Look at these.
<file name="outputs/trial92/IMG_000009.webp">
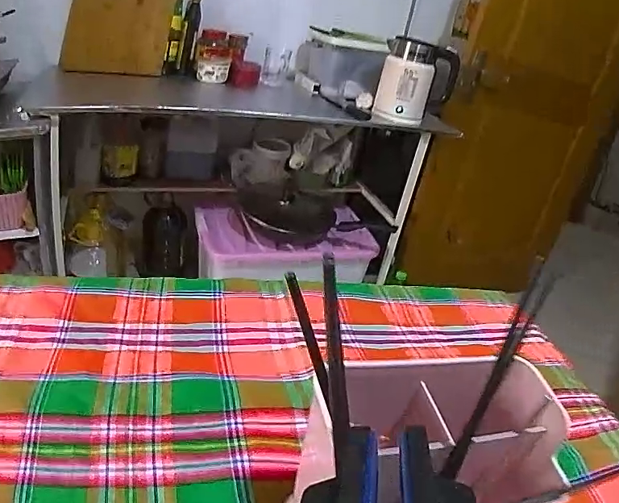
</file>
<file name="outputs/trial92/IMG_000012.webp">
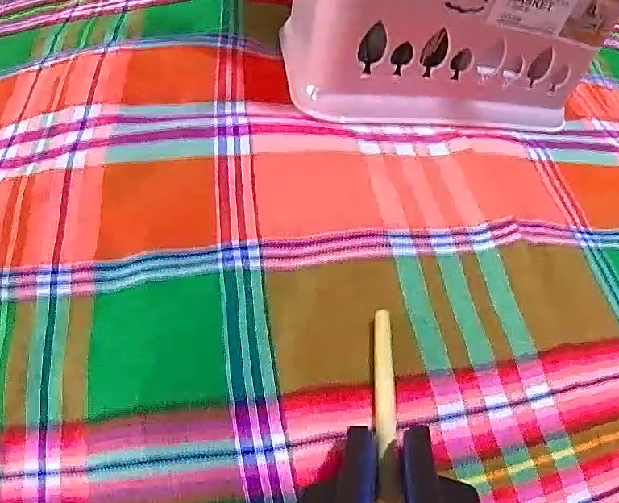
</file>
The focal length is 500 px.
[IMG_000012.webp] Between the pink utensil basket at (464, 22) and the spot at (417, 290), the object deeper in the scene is the pink utensil basket at (464, 22).
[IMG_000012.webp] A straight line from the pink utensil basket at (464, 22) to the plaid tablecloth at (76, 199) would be 0.17 m long.
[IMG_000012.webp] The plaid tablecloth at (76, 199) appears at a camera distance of 0.17 m.
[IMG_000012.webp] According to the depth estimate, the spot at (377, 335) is 0.15 m from the camera.
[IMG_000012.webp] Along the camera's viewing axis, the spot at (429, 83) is 0.21 m out.
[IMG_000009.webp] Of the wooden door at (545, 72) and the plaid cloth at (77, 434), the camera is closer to the plaid cloth.
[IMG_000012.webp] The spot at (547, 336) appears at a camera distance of 0.15 m.
